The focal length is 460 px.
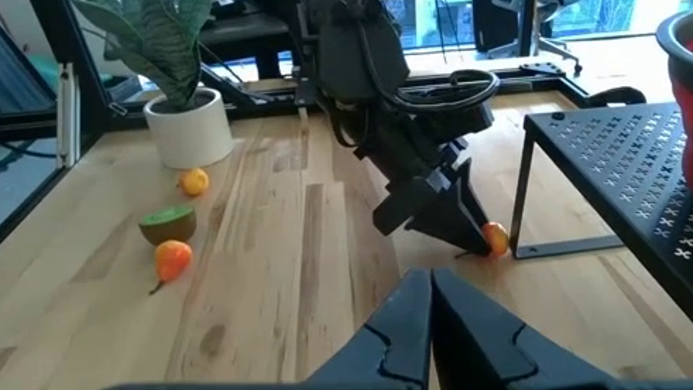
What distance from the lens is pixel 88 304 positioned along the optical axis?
415mm

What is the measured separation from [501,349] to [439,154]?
33.2 centimetres

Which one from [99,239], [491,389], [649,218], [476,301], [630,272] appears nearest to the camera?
[491,389]

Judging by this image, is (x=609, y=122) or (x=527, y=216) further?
(x=527, y=216)

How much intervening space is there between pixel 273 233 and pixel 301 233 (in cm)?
2.9

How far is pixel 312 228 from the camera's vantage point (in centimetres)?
47.5

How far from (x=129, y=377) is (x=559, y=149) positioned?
34.2 centimetres

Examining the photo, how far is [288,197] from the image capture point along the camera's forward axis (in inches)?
20.89

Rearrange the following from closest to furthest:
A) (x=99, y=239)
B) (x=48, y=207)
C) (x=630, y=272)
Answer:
1. (x=630, y=272)
2. (x=99, y=239)
3. (x=48, y=207)

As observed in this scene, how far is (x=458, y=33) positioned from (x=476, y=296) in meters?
3.69

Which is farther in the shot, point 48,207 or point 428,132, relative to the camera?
point 48,207

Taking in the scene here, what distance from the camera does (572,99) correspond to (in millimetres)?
682

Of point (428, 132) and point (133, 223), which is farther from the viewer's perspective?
point (133, 223)

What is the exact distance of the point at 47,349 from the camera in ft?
1.23

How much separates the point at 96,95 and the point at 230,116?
19.1cm

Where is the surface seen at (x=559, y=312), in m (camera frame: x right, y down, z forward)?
(0.168, 0.093, 0.342)

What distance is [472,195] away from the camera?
41.9 centimetres

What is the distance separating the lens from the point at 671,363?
29.1 cm

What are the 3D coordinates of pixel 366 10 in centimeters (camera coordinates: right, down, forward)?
(1.4, -12.6, 31.7)

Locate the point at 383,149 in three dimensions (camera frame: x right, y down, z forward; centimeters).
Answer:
(3.2, -3.8, 38.1)

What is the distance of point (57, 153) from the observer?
0.66 meters

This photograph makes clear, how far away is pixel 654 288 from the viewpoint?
0.35 metres

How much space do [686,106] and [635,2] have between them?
3.95 m
